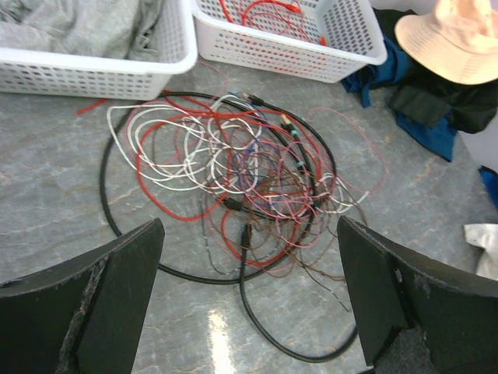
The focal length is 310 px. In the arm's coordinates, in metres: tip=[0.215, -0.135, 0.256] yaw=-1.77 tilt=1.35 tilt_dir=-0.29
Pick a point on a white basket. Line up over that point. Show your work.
White basket: at (28, 72)
Where the gripper would land: (171, 289)
Gap right in the picture ≈ -0.181 m
Gap up in the picture ≈ 0.196 m
Picture right, in the arm's axes = (cos(yaw), sin(yaw)) = (cos(-1.77), sin(-1.77)) = (-0.198, -0.980)
Picture up, in the arm's axes = (-sin(yaw), cos(yaw)) = (0.980, -0.198)
Move = gap right × picture right + gap up × picture up = -0.181 × (-0.198, -0.980) + 0.196 × (0.980, -0.198) = (0.228, 0.139) m
Goal = tip + move = (0.215, -0.135) + (0.228, 0.139) = (0.443, 0.004) m
Length of the move = √(0.228² + 0.139²) = 0.267 m
Lined up before the move (within 0.02 m)? 0.267 ≥ 0.02, so no
